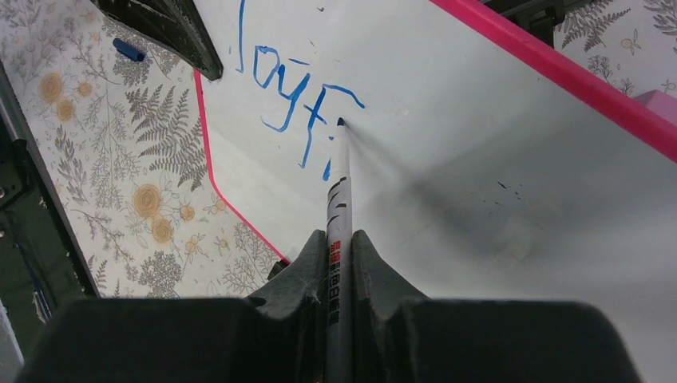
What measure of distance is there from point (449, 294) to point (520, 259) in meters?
0.06

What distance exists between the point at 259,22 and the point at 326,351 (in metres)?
0.16

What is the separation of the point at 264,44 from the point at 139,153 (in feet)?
1.02

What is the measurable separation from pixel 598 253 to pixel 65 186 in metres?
0.55

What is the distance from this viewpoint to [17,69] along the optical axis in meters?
0.47

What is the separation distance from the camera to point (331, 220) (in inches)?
5.34

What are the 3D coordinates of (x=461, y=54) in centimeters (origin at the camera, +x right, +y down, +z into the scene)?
(4.1, -4.8, 11.6)

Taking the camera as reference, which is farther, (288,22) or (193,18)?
(193,18)

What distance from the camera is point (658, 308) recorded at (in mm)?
123

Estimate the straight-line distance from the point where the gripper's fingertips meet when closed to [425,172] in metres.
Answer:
0.05

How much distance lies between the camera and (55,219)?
0.44 meters

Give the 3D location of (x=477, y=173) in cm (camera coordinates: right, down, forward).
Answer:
(5.5, -0.9, 13.9)

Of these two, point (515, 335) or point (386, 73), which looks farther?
point (386, 73)

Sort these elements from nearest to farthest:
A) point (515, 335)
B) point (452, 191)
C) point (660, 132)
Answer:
point (515, 335) < point (660, 132) < point (452, 191)

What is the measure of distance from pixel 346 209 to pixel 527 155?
0.07 metres

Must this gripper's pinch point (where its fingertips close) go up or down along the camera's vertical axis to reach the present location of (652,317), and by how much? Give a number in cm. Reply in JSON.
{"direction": "down", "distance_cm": 2.7}

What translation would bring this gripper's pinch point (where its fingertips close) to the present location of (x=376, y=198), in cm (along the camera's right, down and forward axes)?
(2.0, -1.7, 4.2)

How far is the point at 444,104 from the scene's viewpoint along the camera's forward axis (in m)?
0.13

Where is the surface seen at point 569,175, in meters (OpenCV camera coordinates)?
(0.077, -0.007, 0.116)

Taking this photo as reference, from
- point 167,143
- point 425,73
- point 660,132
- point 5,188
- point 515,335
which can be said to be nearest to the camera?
point 515,335

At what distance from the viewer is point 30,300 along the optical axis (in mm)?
436

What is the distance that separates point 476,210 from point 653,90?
255mm

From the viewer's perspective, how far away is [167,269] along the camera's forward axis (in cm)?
39.7

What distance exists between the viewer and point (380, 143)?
16.4 centimetres

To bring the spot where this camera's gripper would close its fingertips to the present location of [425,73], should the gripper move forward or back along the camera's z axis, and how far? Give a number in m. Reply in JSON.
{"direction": "back", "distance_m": 0.020}

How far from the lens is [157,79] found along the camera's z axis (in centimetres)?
41.2
